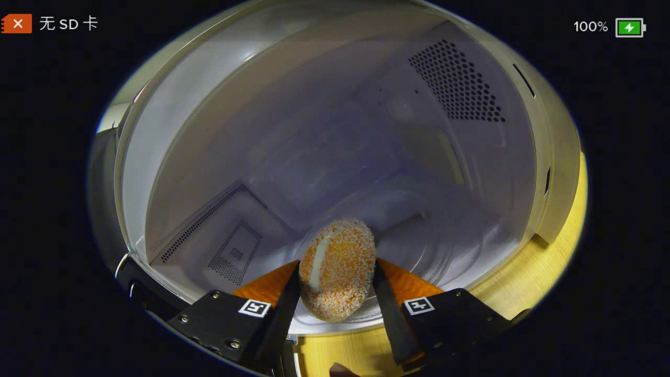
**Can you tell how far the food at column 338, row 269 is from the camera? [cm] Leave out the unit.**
10.6

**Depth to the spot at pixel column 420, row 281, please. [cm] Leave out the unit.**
8.6

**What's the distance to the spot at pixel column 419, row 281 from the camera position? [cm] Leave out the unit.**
8.6

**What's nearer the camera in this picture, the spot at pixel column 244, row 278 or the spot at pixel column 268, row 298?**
spot at pixel column 268, row 298

